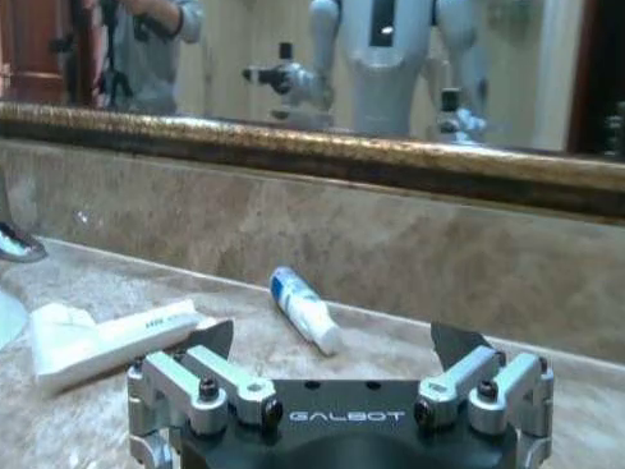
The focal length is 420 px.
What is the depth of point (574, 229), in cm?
47.4
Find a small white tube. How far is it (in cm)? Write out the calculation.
Location: (306, 311)
Opposite edges: (275, 271), (338, 350)
Size in the image = sqrt((338 - 275)^2 + (350 - 271)^2) = 101 px
Actual size ≈ 12.8 cm
Depth = focal length * actual size / size in the image = 420 * 12.8 / 101 = 53.2 cm
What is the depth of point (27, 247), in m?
0.650
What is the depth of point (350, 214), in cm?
55.4
